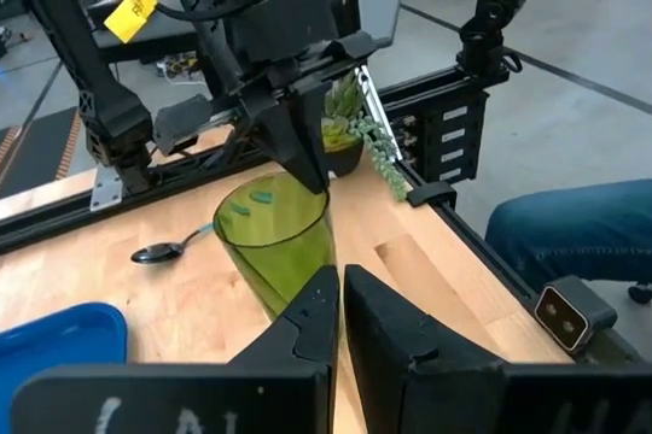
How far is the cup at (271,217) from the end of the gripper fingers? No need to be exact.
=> 19 cm
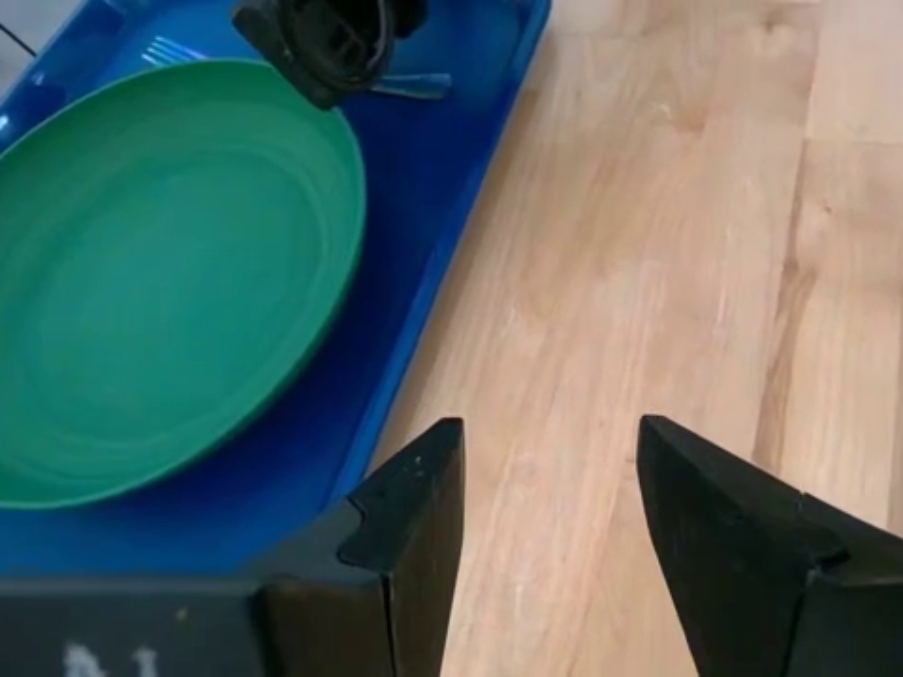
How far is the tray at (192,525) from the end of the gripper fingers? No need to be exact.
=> 22 cm
